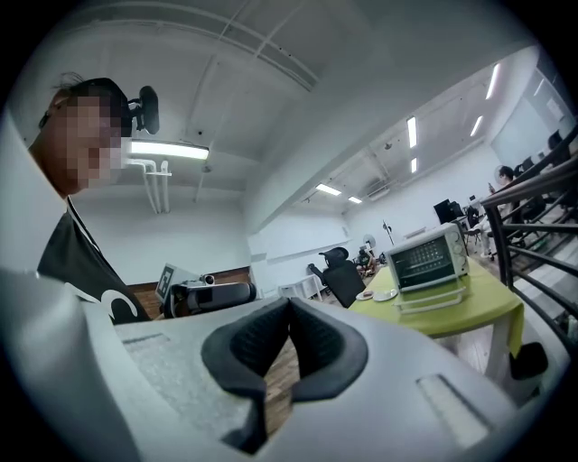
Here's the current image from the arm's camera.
Point [285, 293] from point [381, 217], distance? Measure in cm.
530
How far is point [217, 280] located from point [346, 193]? Measure in cm.
529
Let me know the depth of point [380, 245]. Measure in cm.
554
